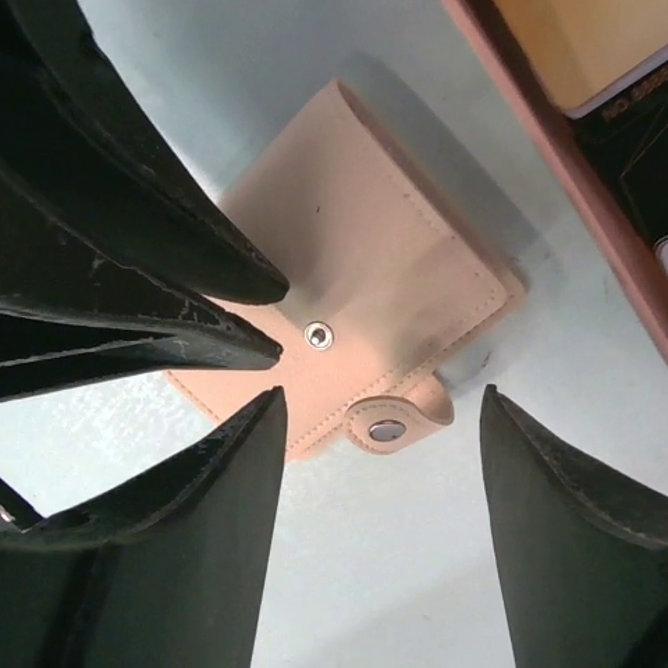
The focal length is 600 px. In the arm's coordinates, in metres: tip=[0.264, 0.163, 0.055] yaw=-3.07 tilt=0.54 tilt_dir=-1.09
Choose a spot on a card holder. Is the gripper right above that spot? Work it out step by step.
Card holder: at (405, 285)
Going straight down, the gripper lands at: (402, 359)
Offset right in the image: about 0.002 m
Offset up in the image: about 0.023 m
Image right, in the arm's axes = (cos(yaw), sin(yaw)) = (cos(-3.07), sin(-3.07)) = (-0.997, -0.072)
Image up, in the arm's axes = (-sin(yaw), cos(yaw)) = (0.072, -0.997)
Move = offset right * image right + offset up * image up = 0.002 * (-0.997, -0.072) + 0.023 * (0.072, -0.997) = (0.000, -0.023) m
New position = tip + move = (0.264, 0.163) + (0.000, -0.023) = (0.264, 0.140) m
Length of the move = sqrt(0.000^2 + (-0.023)^2) = 0.023 m
Lined up (within 0.02 m)? 0.023 >= 0.02, so no
